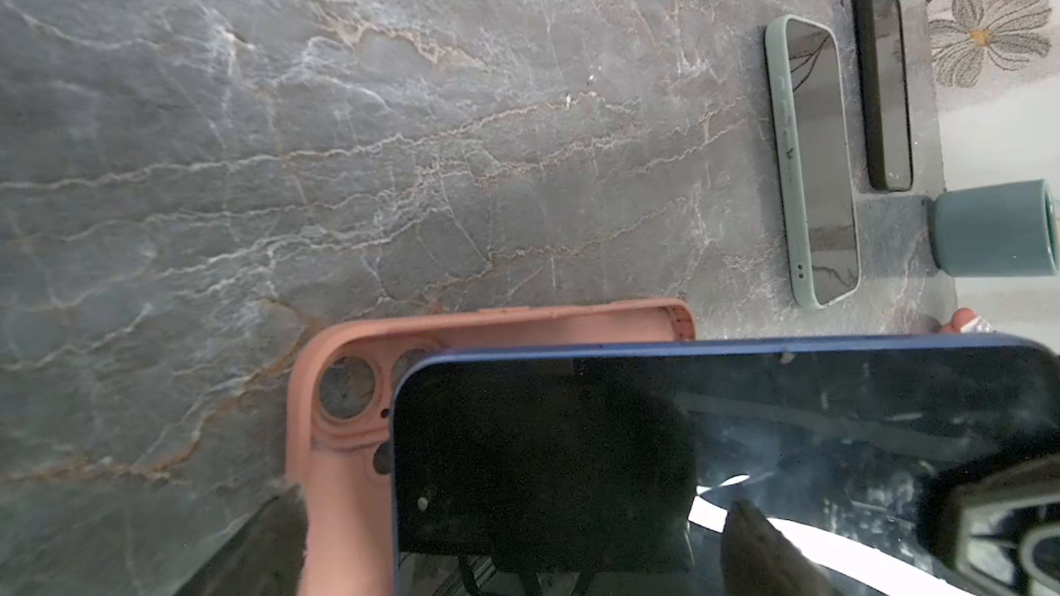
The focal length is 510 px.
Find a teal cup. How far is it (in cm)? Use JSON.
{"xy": [994, 227], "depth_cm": 42.2}
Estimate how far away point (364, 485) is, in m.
0.12
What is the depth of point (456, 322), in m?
0.14
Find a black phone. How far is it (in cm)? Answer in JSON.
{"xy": [883, 82], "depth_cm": 36.7}
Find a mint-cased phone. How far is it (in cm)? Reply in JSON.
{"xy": [818, 160], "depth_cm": 28.2}
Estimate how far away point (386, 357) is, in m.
0.13
